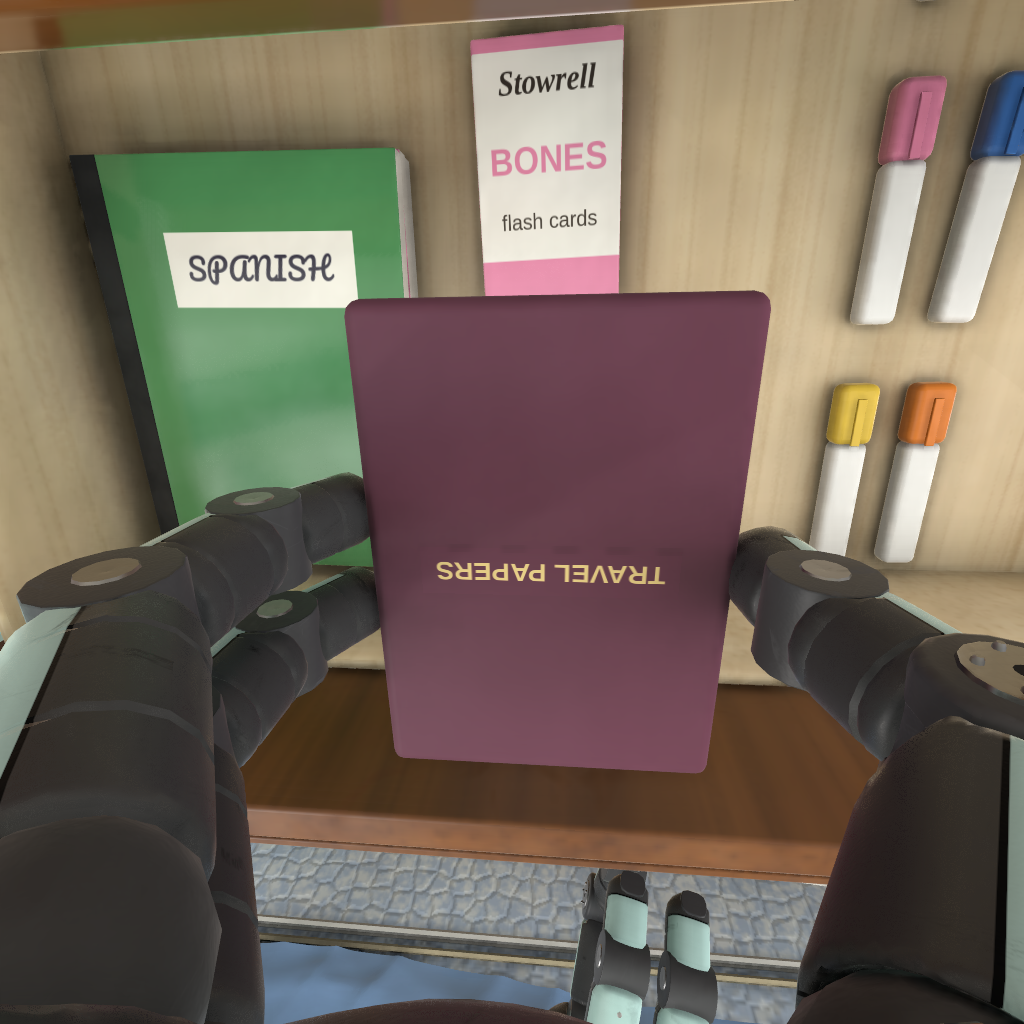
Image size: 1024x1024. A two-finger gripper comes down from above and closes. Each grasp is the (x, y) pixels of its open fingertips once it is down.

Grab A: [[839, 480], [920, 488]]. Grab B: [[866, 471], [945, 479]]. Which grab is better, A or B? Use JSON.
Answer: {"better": "B", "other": "blocked"}

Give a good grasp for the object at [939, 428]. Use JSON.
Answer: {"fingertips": [[872, 473], [941, 473]]}

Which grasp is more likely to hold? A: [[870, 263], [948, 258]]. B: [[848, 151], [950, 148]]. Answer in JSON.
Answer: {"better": "B", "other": "finger_hits_object"}

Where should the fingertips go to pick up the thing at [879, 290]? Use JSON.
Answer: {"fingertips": [[847, 214], [927, 212]]}

